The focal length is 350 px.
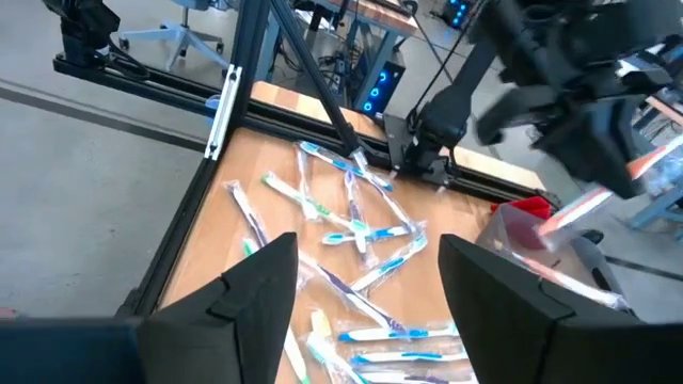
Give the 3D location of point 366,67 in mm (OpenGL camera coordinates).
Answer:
(167, 759, -2149)

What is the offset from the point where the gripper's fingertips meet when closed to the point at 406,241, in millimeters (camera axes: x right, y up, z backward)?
(94, -62, -440)

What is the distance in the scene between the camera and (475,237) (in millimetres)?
627

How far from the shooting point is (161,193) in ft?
4.778

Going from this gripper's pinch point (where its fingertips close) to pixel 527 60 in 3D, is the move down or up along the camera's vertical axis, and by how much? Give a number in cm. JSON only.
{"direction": "up", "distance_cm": 12.8}

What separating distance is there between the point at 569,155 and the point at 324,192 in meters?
0.355

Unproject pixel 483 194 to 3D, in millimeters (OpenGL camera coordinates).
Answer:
(303, -9, -727)

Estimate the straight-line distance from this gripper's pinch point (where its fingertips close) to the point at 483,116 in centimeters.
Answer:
20.4

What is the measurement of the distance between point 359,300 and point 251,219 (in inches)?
6.93

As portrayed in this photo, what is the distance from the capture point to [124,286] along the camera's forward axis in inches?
45.10

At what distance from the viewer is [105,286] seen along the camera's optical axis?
1125 mm

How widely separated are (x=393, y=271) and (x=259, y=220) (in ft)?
0.659

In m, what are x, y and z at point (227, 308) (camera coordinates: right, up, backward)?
(-0.020, -0.021, -0.061)

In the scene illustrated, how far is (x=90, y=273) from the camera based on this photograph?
113.7 centimetres

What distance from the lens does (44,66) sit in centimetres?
175.7

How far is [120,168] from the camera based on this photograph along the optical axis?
1.478 metres

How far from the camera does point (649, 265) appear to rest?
8.220ft

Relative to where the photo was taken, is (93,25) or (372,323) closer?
(372,323)

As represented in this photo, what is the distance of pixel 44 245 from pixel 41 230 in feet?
0.219

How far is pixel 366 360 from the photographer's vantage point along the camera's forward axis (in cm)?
38.2

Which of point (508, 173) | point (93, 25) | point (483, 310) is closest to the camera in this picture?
point (483, 310)

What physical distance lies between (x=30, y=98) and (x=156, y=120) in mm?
519

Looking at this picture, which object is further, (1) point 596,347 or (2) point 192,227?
(2) point 192,227

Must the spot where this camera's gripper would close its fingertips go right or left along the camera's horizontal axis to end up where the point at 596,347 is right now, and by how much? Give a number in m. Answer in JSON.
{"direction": "right", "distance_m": 0.028}

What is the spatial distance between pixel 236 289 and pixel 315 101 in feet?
2.396

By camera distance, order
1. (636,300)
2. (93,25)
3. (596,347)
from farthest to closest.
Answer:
(636,300) → (93,25) → (596,347)

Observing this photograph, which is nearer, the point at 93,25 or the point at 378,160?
the point at 93,25
